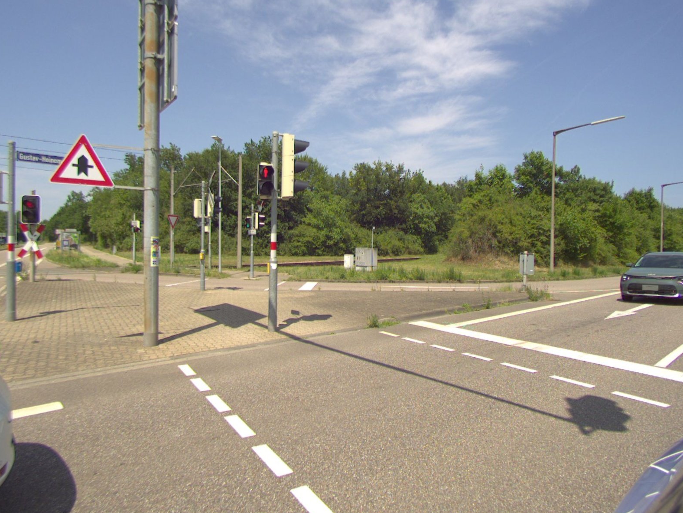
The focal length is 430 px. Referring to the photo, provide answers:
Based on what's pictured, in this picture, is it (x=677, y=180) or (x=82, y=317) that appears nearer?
(x=82, y=317)

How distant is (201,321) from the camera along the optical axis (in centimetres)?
855

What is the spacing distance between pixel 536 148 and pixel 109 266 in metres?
37.6

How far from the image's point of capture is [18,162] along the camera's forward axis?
8414 mm

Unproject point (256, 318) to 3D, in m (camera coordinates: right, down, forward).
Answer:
(-1.80, 1.27, 9.04)

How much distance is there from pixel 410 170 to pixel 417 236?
43.5 ft

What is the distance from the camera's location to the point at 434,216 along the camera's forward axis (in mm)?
64331

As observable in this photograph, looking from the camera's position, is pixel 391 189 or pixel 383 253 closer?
pixel 383 253

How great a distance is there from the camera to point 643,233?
4820 cm

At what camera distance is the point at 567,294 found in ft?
52.1

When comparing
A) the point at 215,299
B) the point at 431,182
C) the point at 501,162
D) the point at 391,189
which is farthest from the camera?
the point at 431,182

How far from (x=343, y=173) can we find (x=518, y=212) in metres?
46.4

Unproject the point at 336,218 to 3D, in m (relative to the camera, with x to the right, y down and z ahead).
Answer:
(-0.56, -4.23, 50.47)

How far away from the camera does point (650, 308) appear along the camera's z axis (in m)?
11.8

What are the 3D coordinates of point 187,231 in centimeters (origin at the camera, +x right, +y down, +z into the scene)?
(-1661, -251, 4532)

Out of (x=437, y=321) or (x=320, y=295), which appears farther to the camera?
(x=320, y=295)

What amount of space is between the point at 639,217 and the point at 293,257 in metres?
38.4

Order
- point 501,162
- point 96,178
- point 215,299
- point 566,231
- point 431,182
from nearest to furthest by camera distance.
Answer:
point 96,178
point 215,299
point 566,231
point 501,162
point 431,182

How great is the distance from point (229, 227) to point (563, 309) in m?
39.6

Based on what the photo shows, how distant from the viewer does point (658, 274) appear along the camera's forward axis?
13406 mm

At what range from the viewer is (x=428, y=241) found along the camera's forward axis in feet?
212

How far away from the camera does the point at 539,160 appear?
40.9 m

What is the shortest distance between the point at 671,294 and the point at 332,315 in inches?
415
